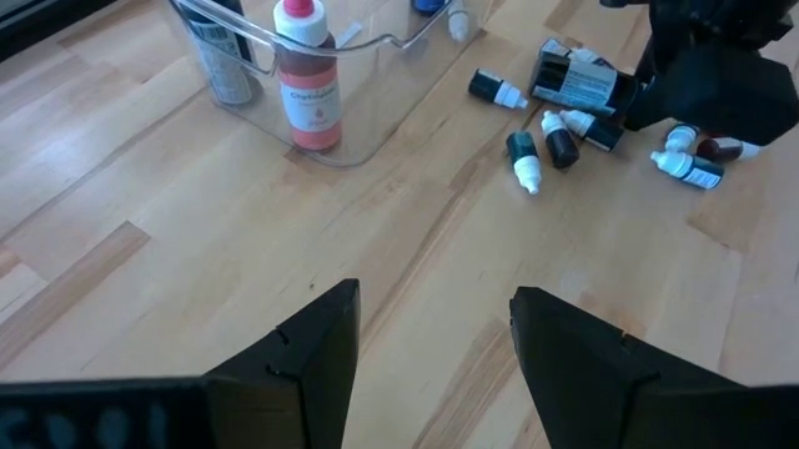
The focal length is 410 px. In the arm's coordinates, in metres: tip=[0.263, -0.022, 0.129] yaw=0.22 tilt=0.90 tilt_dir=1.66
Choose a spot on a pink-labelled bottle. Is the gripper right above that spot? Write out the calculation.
Pink-labelled bottle: at (306, 72)
Going straight down, the gripper lands at: (384, 384)
Offset right in the picture ≈ -0.057 m
Offset up in the picture ≈ 0.149 m
Picture right, in the arm's axes = (cos(yaw), sin(yaw)) = (cos(0.22), sin(0.22)) = (0.976, 0.218)
Picture up, in the arm's axes = (-sin(yaw), cos(yaw)) = (-0.218, 0.976)
Move = offset right × picture right + offset up × picture up = -0.057 × (0.976, 0.218) + 0.149 × (-0.218, 0.976) = (-0.088, 0.133) m
Goal = tip + move = (0.263, -0.022) + (-0.088, 0.133) = (0.175, 0.111) m
Length of the move = √((-0.088)² + 0.133²) = 0.159 m
Lined up (within 0.02 m)? 0.159 ≥ 0.02, so no
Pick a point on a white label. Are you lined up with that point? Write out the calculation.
White label: at (312, 105)
Going straight down, the gripper lands at: (384, 384)
Offset right in the picture ≈ -0.054 m
Offset up in the picture ≈ 0.151 m
Picture right, in the arm's axes = (cos(yaw), sin(yaw)) = (cos(0.22), sin(0.22)) = (0.976, 0.218)
Picture up, in the arm's axes = (-sin(yaw), cos(yaw)) = (-0.218, 0.976)
Move = offset right × picture right + offset up × picture up = -0.054 × (0.976, 0.218) + 0.151 × (-0.218, 0.976) = (-0.086, 0.136) m
Goal = tip + move = (0.263, -0.022) + (-0.086, 0.136) = (0.177, 0.114) m
Length of the move = √((-0.086)² + 0.136²) = 0.161 m
Lined up (within 0.02 m)? 0.161 ≥ 0.02, so no
